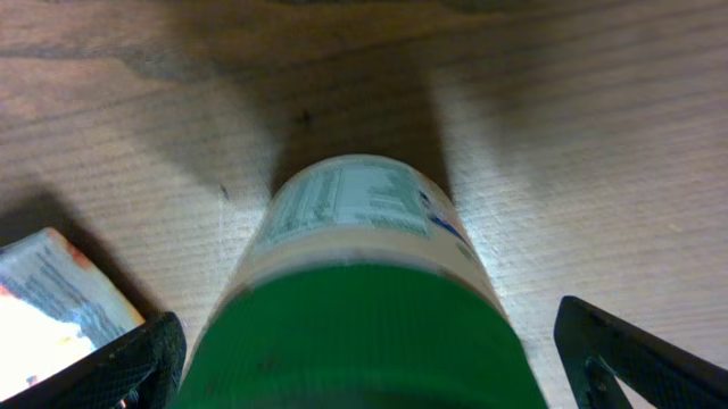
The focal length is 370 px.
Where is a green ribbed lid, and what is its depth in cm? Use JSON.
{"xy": [367, 335], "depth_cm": 5.0}
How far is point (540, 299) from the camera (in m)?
0.141
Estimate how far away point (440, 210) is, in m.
0.095
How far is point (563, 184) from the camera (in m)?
0.121
